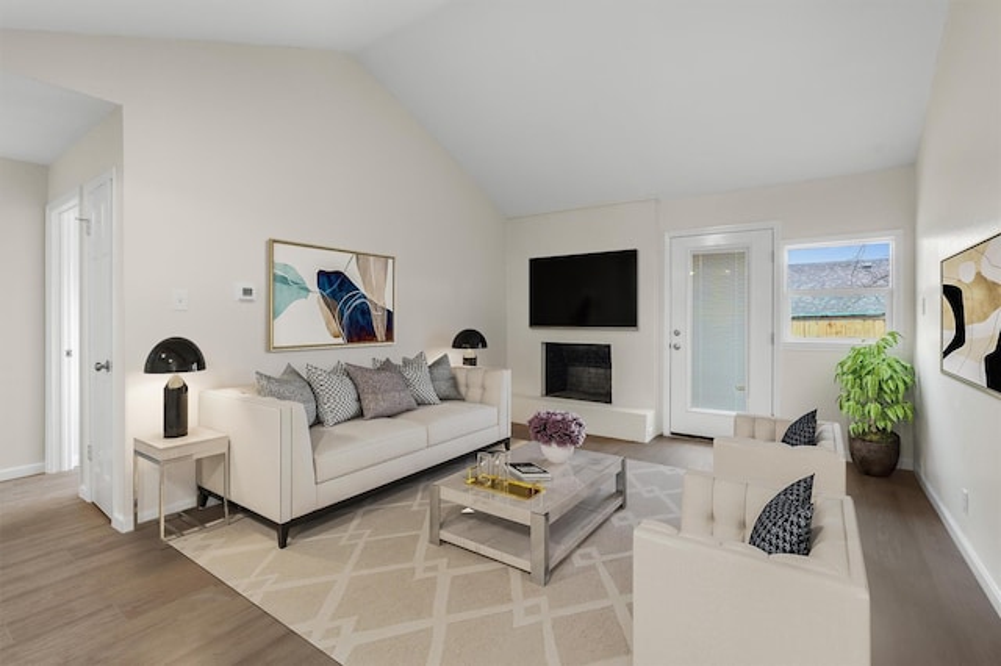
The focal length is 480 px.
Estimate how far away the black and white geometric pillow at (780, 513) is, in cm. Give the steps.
Edge pixels: (806, 476), (806, 555)
Actual span ≈ 23.5 cm
Span in the image = 555 - 476 = 79 px
Depth = focal length * actual span / span in the image = 480 * 23.5 / 79 = 142.8 cm
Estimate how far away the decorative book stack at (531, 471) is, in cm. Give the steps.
Edge pixels: (508, 471), (549, 471)
Actual span ≈ 23.0 cm
Span in the image = 549 - 508 = 41 px
Depth = focal length * actual span / span in the image = 480 * 23.0 / 41 = 269.3 cm
